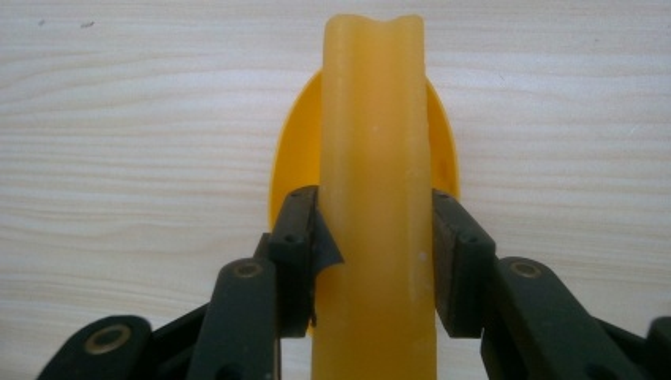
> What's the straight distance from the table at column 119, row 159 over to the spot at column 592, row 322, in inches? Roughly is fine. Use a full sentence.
distance from the table at column 119, row 159 to the spot at column 592, row 322 is roughly 10 inches
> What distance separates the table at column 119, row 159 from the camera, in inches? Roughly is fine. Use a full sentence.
The estimated depth of the table at column 119, row 159 from the camera is 9 inches.
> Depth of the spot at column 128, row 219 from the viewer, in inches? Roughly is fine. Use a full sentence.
The z-distance from the camera to the spot at column 128, row 219 is 9 inches.
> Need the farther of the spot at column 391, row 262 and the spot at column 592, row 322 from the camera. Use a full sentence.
Given the spot at column 391, row 262 and the spot at column 592, row 322, the farther one from the lens is the spot at column 391, row 262.
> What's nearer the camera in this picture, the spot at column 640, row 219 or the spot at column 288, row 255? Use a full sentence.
Weighing the spot at column 640, row 219 against the spot at column 288, row 255 for camera distance, the nearer is the spot at column 288, row 255.
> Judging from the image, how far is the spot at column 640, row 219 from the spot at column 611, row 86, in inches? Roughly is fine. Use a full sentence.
The straight-line distance between the spot at column 640, row 219 and the spot at column 611, row 86 is 3 inches.
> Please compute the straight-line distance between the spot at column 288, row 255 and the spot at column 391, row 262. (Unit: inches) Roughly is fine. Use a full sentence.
The spot at column 391, row 262 lies at a distance from the spot at column 288, row 255 of about 1 inch.
